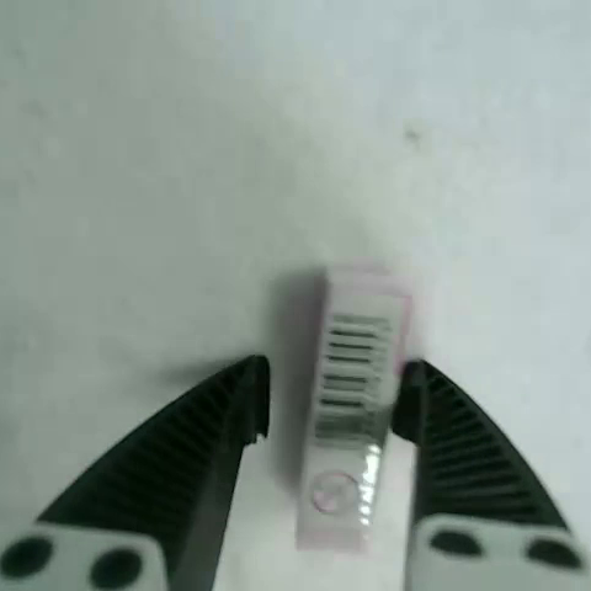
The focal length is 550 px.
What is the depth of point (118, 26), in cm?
11.1
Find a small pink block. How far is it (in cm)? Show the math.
Pixel: (349, 405)
Edge pixels: (334, 546), (371, 272)
Size in pixels = √((371 − 334)² + (546 − 272)²) = 276 px
Actual size ≈ 6.6 cm
Distance = focal length × actual size / size in pixels = 550 × 6.6 / 276 = 13.2 cm
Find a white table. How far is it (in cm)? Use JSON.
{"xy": [85, 147], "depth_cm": 11.8}
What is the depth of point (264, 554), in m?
0.14
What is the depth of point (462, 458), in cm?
9.7
